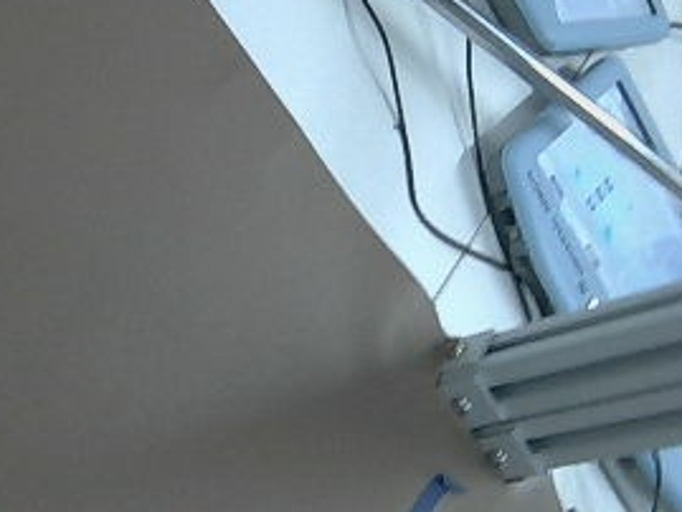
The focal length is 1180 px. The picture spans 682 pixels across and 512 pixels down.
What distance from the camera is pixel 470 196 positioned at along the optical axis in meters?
0.803

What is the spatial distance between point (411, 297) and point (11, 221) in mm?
212

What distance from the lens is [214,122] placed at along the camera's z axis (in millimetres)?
498

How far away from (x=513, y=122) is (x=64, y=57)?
47.1cm

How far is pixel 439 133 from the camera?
798mm

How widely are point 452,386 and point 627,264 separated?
36.3cm

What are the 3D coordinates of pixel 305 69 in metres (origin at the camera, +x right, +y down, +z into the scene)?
(-0.022, -0.112, 0.716)

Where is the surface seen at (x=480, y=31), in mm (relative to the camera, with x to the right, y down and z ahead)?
(90, -147, 787)

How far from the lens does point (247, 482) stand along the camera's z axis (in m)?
0.456

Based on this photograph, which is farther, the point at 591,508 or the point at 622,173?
the point at 622,173

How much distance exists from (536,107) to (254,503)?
1.681 feet

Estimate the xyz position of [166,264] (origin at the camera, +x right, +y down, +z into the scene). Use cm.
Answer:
(-6.8, 0.3, 45.8)

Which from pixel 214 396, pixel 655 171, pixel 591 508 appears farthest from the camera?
pixel 655 171

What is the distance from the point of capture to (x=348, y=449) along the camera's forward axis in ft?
1.645

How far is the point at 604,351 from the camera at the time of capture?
1.611ft

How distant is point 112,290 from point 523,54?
0.441 m

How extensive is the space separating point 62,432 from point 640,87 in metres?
0.727

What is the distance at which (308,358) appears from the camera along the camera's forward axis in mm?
499

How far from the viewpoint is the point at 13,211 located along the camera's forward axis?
414mm

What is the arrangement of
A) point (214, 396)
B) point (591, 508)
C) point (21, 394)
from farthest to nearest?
1. point (591, 508)
2. point (214, 396)
3. point (21, 394)

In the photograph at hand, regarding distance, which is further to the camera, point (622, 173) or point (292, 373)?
point (622, 173)

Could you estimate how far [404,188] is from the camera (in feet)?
2.473
